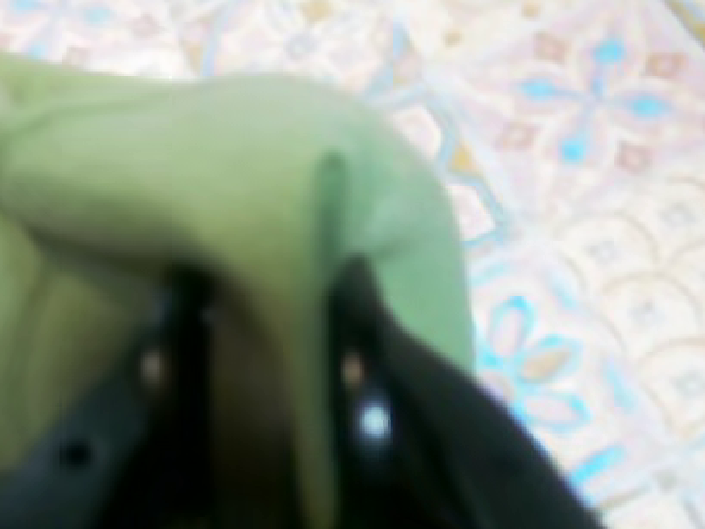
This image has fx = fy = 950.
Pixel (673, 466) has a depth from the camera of 11.7 inches.
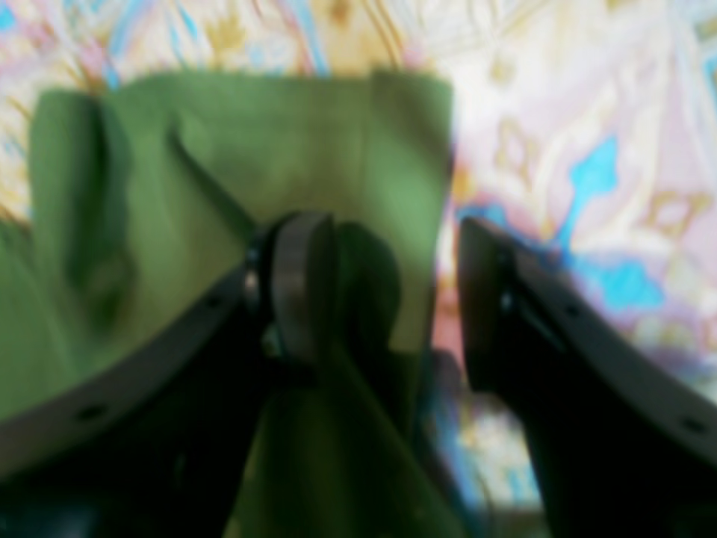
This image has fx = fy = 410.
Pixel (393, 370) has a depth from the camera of 4.6 inches.
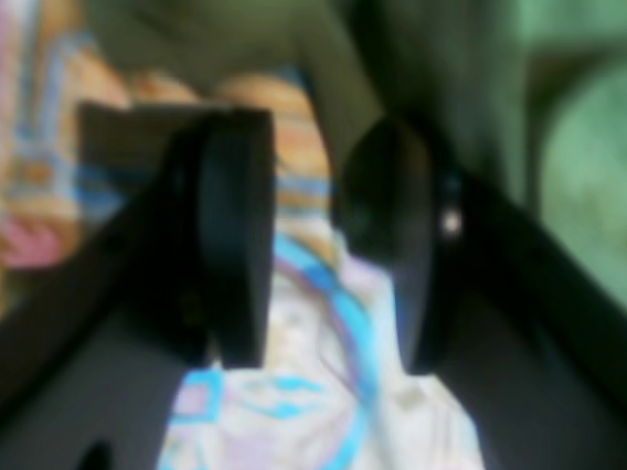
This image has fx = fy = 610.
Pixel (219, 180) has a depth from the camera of 3.4 inches.
